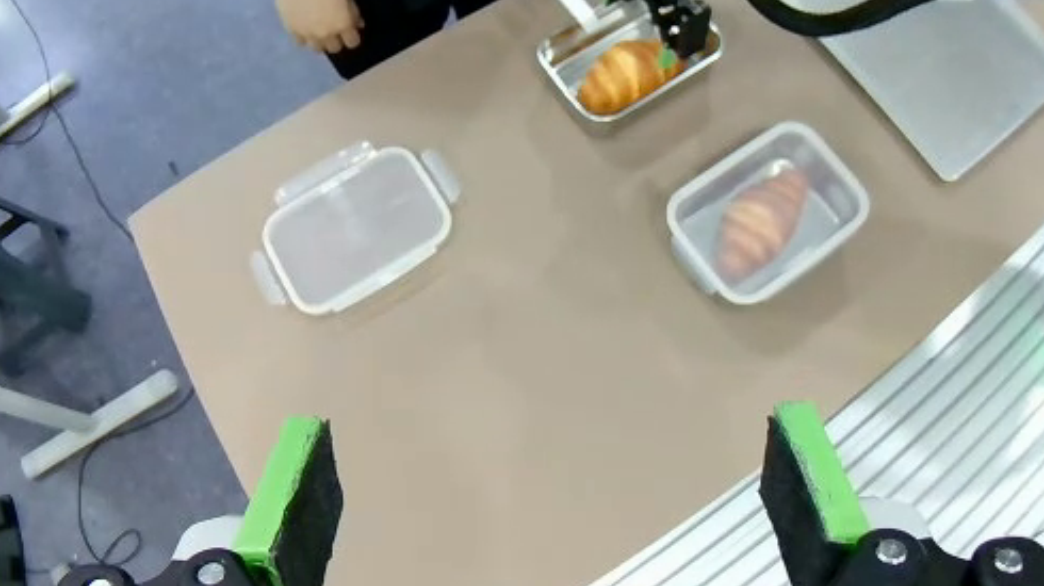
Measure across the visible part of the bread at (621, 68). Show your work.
Real size ≈ 6.2 cm
Opposite edges: (608, 49), (640, 97)
Size in pixels = √((640 - 608)² + (97 - 49)²) = 58 px
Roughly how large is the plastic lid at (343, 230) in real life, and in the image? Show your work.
Real size ≈ 21.2 cm
Opposite edges: (273, 271), (447, 171)
Size in pixels = √((447 - 273)² + (271 - 171)²) = 201 px
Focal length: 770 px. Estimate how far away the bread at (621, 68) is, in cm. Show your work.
Depth = focal length × real size / size in pixels = 770 × 6.2 / 58 = 82.3 cm
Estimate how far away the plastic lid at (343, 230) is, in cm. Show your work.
Depth = focal length × real size / size in pixels = 770 × 21.2 / 201 = 81.2 cm
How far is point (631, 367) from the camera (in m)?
0.738
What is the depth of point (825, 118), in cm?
84.0
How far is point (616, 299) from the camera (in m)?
0.764
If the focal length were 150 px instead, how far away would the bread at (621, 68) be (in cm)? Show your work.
Depth = focal length × real size / size in pixels = 150 × 6.2 / 58 = 16.0 cm
